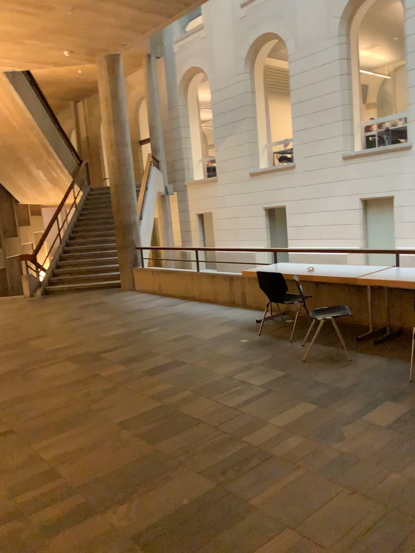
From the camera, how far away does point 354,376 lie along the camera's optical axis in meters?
4.09

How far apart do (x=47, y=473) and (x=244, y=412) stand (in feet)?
4.77

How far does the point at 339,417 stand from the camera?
3.33m

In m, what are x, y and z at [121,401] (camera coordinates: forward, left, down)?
(3.92, 0.75, 1.09)

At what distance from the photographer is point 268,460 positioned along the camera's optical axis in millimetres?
2840

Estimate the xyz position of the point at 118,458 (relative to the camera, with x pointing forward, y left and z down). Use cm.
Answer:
(301, 59, 120)

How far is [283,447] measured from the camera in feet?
9.77

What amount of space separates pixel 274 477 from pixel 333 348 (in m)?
2.44

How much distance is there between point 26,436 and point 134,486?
1178mm

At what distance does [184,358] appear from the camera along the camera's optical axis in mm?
4984

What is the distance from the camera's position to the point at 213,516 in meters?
2.37

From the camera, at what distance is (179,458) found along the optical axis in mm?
2957

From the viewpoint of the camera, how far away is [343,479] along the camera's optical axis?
101 inches

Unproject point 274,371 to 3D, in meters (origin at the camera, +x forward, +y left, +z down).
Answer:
(4.36, -0.63, 0.92)

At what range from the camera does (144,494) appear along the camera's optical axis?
8.53ft
